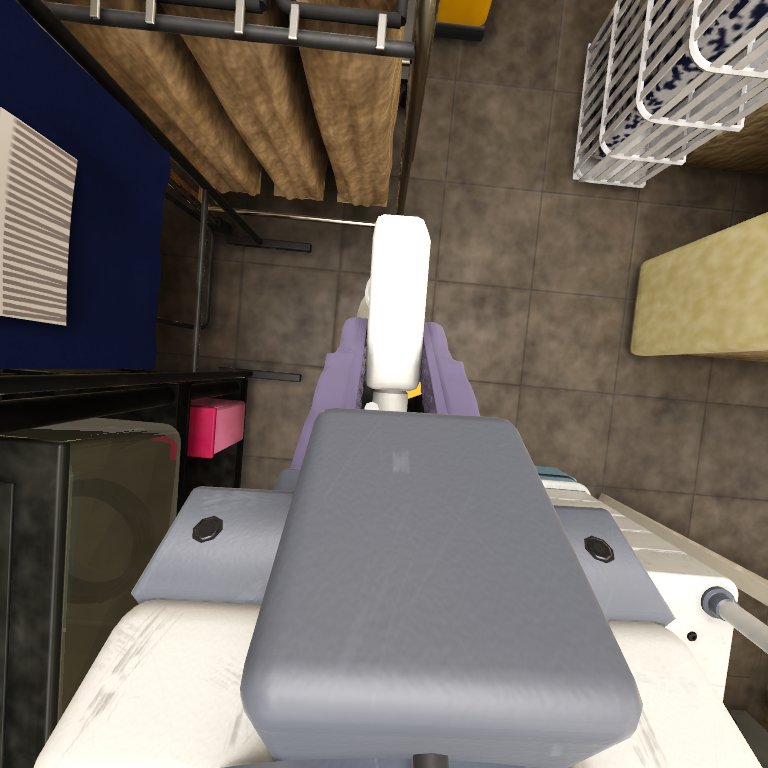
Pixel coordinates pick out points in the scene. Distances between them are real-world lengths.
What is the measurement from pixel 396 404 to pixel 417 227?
75 millimetres

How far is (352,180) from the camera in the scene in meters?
0.807

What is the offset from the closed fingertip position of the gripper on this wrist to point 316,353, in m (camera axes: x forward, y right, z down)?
(0.977, -0.236, -0.080)

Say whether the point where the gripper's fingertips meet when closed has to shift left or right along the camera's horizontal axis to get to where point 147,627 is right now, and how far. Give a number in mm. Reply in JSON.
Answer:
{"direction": "left", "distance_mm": 36}

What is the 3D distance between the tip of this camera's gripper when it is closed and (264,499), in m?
0.118

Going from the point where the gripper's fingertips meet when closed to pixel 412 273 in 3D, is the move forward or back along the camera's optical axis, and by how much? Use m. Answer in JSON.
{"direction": "back", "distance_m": 0.031}

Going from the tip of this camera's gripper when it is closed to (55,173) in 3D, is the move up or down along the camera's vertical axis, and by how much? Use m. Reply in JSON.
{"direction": "up", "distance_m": 0.228}

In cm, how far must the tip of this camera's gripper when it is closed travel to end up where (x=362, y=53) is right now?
48.8

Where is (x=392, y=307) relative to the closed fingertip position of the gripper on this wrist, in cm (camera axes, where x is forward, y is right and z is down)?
(-2.9, -0.1, -0.7)

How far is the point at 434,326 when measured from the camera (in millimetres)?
157

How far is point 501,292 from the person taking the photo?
114.2 centimetres

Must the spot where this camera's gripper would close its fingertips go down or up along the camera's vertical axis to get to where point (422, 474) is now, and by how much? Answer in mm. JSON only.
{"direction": "down", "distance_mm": 36}

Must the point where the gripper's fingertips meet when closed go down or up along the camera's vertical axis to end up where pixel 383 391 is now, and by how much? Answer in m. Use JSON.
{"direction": "down", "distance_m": 0.028}

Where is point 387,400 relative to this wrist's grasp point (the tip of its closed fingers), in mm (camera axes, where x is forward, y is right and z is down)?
(-23, -3, 32)

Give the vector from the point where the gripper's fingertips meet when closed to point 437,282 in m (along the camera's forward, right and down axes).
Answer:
(0.971, 0.178, -0.322)

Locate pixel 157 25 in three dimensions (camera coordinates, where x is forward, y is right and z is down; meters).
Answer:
(0.422, -0.287, -0.454)

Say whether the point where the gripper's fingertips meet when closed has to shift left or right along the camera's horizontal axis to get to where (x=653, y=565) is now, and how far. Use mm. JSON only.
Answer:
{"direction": "right", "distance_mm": 463}

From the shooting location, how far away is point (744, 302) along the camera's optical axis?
2.587 feet

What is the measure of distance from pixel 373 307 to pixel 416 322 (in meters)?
0.019

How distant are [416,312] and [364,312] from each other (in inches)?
4.71
